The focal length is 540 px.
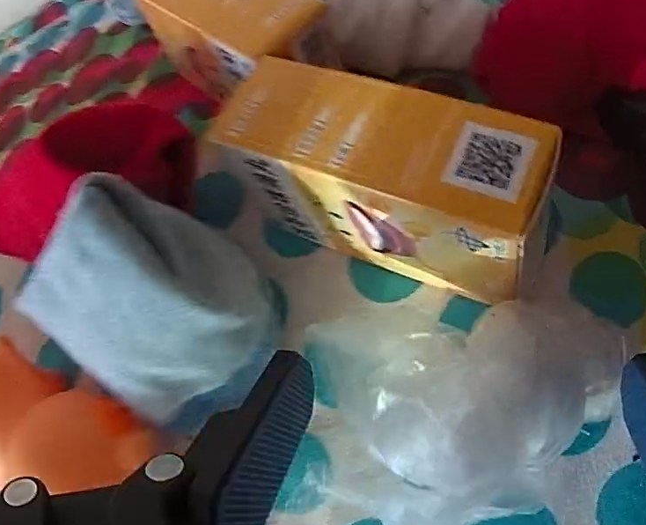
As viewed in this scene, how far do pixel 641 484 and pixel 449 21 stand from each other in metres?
0.16

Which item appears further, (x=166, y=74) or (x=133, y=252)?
(x=166, y=74)

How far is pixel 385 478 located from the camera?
13.9 centimetres

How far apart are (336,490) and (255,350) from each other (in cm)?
4.5

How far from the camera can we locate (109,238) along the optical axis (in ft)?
0.35

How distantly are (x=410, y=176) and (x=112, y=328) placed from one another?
0.08 m

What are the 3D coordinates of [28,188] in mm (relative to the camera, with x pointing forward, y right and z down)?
(167, -104, -22)

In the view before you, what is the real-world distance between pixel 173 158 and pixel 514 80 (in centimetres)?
10.6

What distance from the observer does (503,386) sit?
0.11m

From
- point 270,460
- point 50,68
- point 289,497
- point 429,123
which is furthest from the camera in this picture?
point 50,68

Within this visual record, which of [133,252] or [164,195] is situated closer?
[133,252]

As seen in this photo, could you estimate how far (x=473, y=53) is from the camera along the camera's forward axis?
6.82 inches

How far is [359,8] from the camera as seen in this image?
167mm

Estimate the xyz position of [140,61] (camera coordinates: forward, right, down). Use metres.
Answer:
(0.241, -0.094, -0.093)

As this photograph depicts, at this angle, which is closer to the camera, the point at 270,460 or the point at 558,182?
the point at 270,460

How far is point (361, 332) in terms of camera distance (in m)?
0.16

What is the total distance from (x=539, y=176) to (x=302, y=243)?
87 millimetres

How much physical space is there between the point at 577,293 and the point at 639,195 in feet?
0.13

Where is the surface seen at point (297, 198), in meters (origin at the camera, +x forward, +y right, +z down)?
(0.143, -0.007, -0.017)

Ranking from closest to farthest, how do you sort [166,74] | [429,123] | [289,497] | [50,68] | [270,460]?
[270,460] < [429,123] < [289,497] < [166,74] < [50,68]

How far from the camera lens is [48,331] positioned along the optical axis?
0.13 m

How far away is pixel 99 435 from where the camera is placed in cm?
13.0

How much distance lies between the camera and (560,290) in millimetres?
144
